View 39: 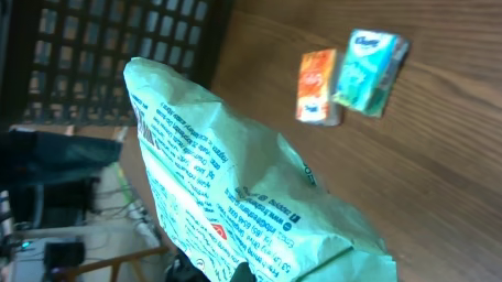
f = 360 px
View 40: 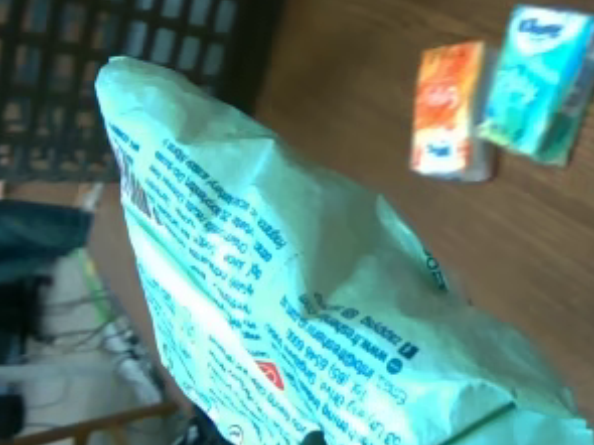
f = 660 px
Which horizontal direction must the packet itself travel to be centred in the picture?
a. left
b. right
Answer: a
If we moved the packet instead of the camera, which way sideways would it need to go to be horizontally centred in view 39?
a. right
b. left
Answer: b
